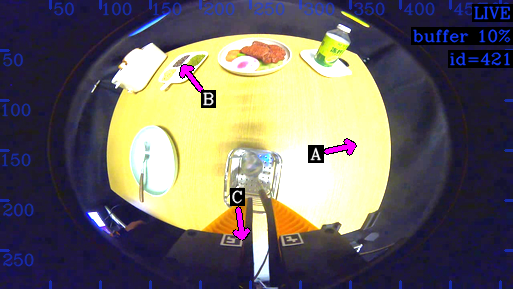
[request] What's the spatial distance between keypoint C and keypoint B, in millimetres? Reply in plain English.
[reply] Straight-line distance, keypoint C to keypoint B: 488 mm.
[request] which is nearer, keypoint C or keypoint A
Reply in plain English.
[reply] In the comparison between keypoint C and keypoint A, the closer to the camera is keypoint C.
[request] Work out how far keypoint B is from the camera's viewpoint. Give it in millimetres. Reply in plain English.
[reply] Judging by eye, keypoint B is 288 mm from the camera.
